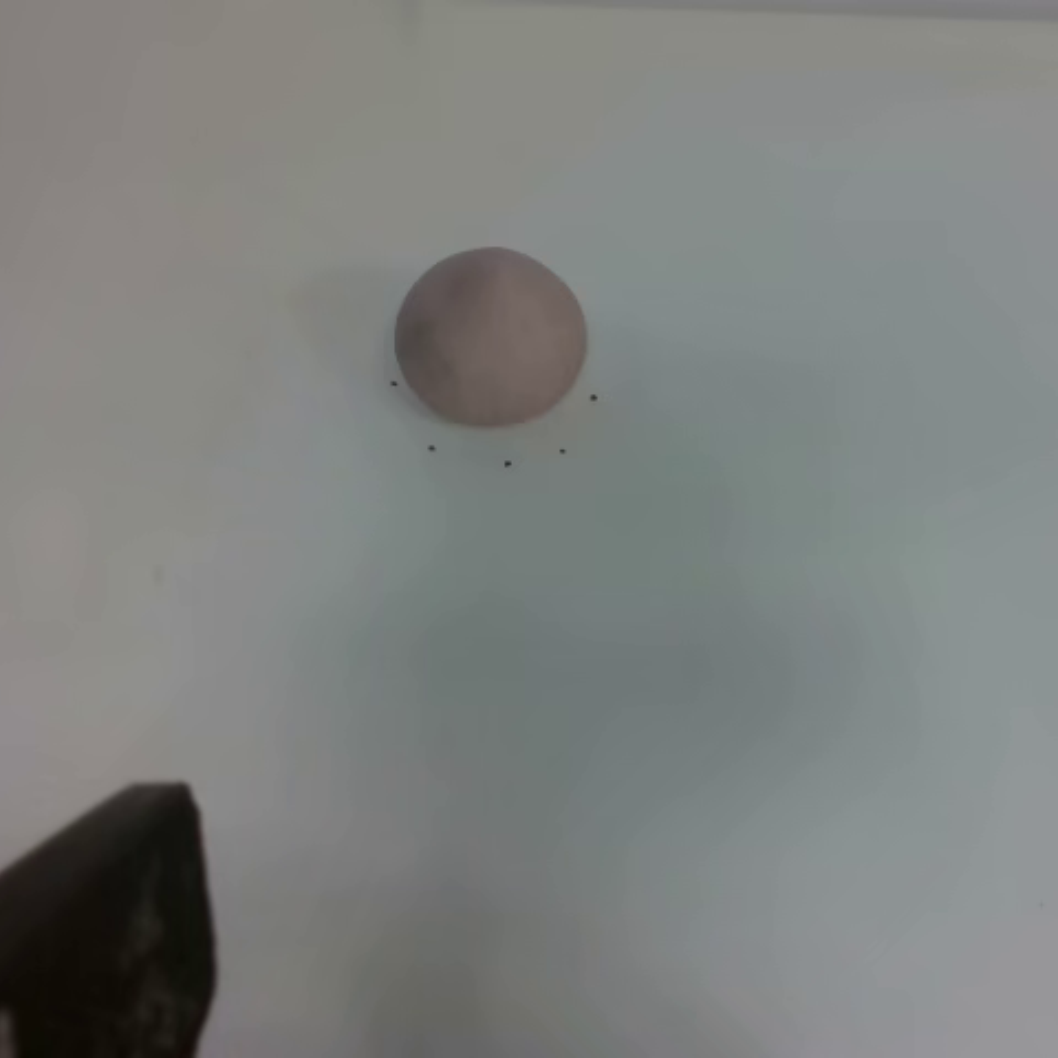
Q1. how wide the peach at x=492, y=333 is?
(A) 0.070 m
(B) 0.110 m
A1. A

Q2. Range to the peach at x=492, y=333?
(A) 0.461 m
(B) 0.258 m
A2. A

